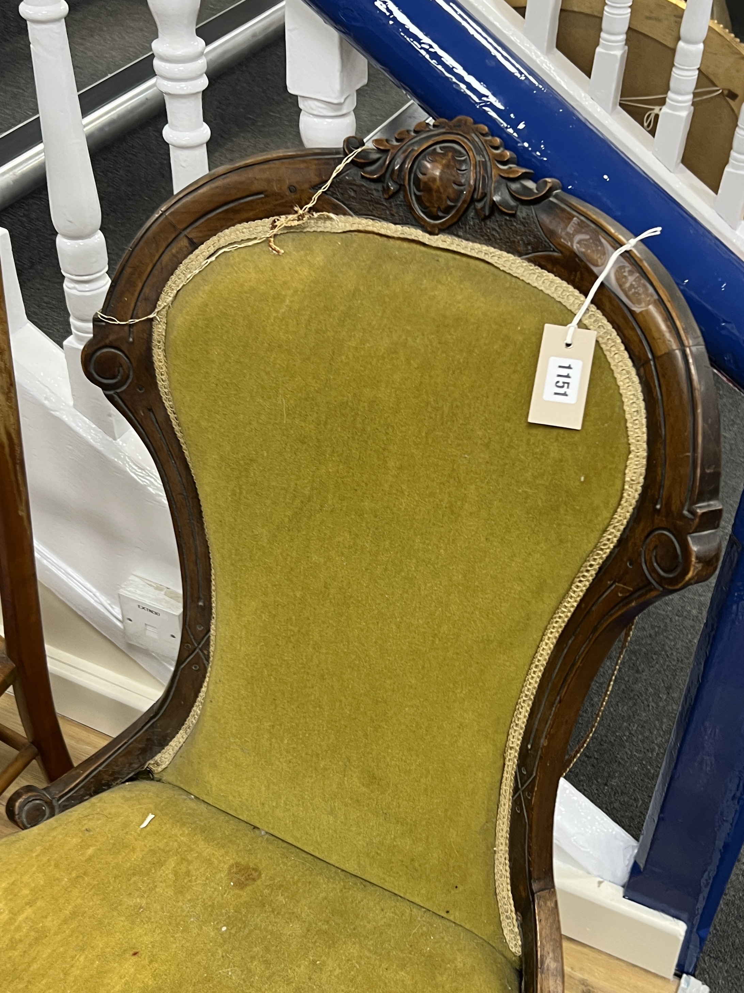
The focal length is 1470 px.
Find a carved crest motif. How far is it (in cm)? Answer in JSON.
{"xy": [449, 171], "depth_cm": 87.6}
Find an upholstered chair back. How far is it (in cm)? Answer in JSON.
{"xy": [384, 535], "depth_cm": 97.5}
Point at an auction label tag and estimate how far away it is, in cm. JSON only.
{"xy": [562, 378], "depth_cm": 87.1}
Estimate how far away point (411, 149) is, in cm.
88.7
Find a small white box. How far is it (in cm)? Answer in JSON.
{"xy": [152, 617], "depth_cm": 146.1}
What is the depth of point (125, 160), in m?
1.71
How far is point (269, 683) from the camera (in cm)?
106.2
